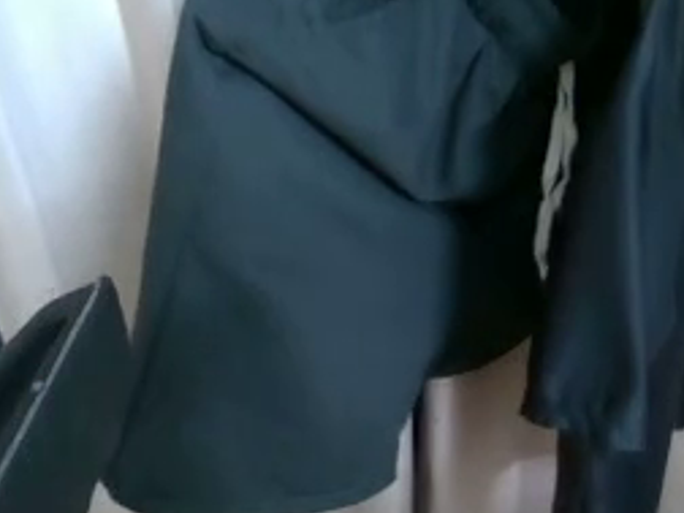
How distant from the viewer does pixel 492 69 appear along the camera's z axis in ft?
1.892

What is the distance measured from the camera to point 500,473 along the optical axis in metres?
1.141

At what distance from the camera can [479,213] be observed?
0.619m

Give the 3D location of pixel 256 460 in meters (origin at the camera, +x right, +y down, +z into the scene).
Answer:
(-0.061, 0.148, 0.637)

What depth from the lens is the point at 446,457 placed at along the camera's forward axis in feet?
3.523

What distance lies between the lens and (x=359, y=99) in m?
0.545

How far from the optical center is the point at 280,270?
57.5cm

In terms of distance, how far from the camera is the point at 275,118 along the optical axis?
21.22 inches

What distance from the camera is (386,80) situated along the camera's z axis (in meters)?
0.550

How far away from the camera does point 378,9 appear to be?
0.540m
